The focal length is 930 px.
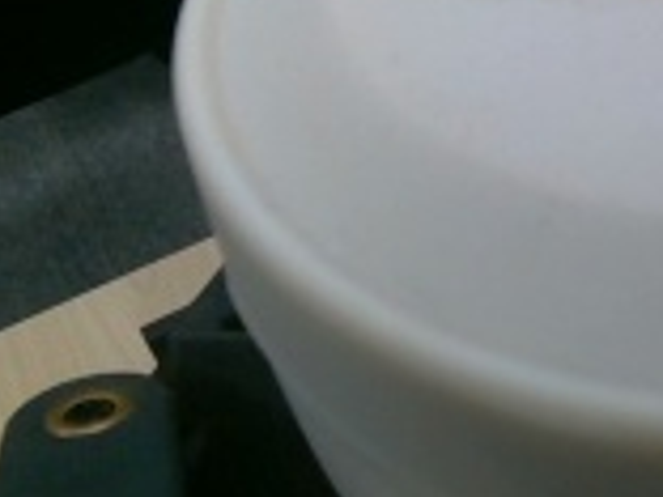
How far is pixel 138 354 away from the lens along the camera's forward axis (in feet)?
1.973

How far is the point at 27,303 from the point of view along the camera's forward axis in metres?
1.460

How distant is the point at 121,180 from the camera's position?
5.198 feet

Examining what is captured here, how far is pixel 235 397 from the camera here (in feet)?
0.265

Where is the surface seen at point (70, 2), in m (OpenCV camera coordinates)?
(-0.353, -0.345, 1.374)

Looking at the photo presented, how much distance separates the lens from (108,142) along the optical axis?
1641mm

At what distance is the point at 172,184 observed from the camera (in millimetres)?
1567

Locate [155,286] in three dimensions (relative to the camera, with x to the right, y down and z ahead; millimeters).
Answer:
(-107, 23, 634)

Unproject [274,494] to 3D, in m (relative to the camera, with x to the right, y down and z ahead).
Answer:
(-0.004, 0.020, 0.082)

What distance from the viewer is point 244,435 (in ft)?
0.267

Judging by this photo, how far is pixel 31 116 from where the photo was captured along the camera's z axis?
169.8 centimetres

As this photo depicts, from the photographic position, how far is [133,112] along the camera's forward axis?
5.504 feet
